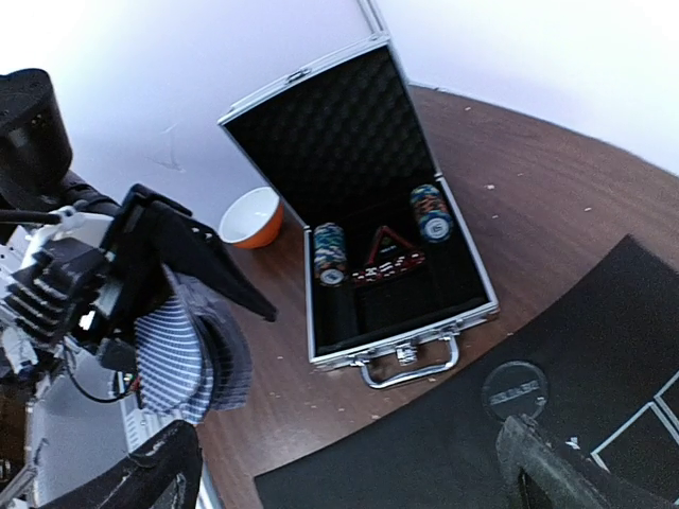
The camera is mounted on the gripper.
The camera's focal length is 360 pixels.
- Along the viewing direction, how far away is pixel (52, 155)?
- The distance between the lens and pixel (52, 155) is 6.0 inches.
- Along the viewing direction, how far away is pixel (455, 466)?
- The distance between the lens and pixel (455, 466) is 10.9 inches.
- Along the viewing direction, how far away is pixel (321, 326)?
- The distance between the lens and pixel (321, 326) is 16.4 inches.
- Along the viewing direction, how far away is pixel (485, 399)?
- The distance between the lens and pixel (485, 399) is 11.9 inches.
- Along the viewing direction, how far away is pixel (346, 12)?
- The distance between the lens and pixel (346, 12) is 25.3 inches.
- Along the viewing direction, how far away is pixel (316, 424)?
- The distance between the lens and pixel (316, 424) is 14.3 inches.
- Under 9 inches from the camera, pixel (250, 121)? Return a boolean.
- false
